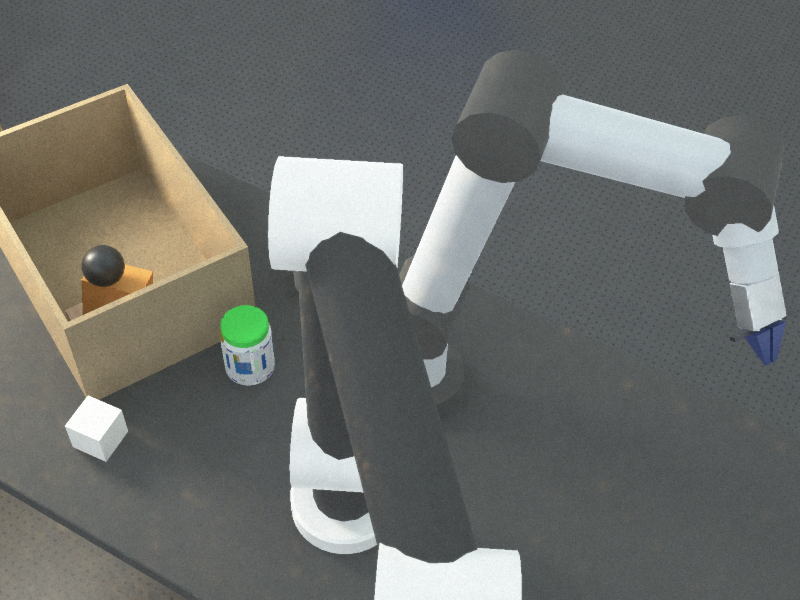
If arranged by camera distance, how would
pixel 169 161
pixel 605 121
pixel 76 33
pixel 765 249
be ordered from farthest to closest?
1. pixel 76 33
2. pixel 169 161
3. pixel 765 249
4. pixel 605 121

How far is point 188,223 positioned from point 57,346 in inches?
10.52

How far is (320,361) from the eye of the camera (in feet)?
3.92

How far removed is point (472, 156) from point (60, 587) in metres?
1.36

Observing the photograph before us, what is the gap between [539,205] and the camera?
2.75 metres

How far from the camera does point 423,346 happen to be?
4.788 ft

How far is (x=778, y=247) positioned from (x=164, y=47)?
1650 millimetres

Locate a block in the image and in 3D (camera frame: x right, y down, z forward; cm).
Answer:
[96, 428], at (-39.3, 16.6, 149.8)

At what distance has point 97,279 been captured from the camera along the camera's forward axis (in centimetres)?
153.8

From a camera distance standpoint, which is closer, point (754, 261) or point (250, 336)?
point (754, 261)

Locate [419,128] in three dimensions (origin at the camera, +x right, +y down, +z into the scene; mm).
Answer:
(49, -431, 2908)

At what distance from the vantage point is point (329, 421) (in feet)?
4.18

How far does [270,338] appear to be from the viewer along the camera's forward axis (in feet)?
5.12

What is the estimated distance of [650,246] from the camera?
2680 mm

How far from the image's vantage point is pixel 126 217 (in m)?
1.79

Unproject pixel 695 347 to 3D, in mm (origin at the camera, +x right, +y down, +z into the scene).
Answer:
(639, 103, 2503)

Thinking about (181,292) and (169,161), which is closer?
(181,292)

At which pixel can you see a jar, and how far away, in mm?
[247,345], 1533 mm

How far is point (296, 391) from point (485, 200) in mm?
487
